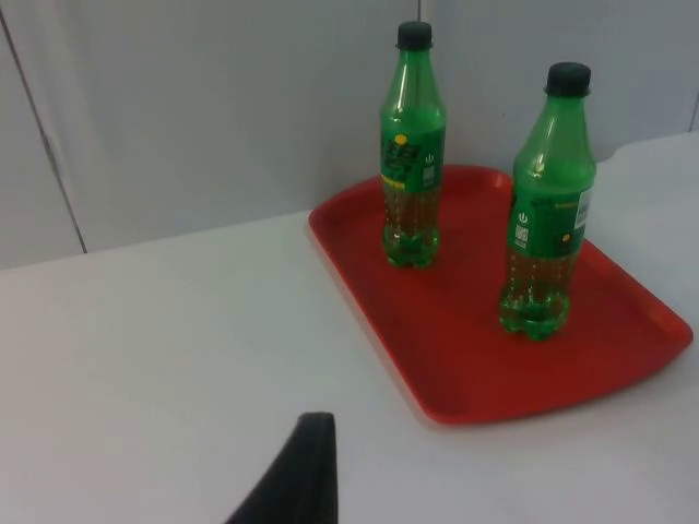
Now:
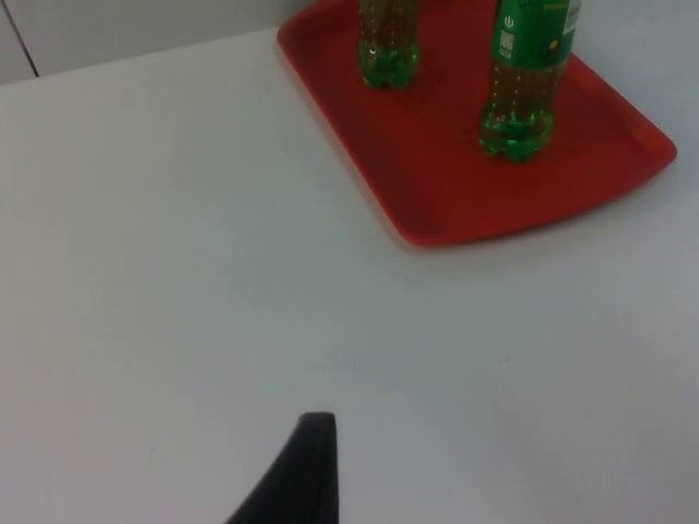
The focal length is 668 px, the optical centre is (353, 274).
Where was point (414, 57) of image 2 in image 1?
[435, 240]
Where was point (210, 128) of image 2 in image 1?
[243, 302]
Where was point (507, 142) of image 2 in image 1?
[526, 322]
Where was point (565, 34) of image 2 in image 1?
[576, 228]
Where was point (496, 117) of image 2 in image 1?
[514, 299]
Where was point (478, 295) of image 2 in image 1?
[504, 478]
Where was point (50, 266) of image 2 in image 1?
[81, 438]
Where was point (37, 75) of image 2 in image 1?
[84, 251]
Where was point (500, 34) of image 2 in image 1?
[515, 227]
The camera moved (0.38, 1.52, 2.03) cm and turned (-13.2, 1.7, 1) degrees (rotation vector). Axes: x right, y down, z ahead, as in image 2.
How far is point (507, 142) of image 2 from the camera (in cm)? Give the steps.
Same point in image 1: (526, 322)
Lens distortion: small
Corrected for the turn = (526, 322) rotated by (13.2, -1.7, -1) degrees = (506, 164)
Shift in y = 164 − 142 = 22 px
Pixels from centre = 164 − 274 = -110 px
Depth = (focal length × move down − pixels from centre × move ahead) ÷ shift = (668 × 1.52 − (-110) × 2.03) ÷ 22 = (1015.36 − (-223.3)) ÷ 22 = 1238.66 ÷ 22 = 56.3 cm
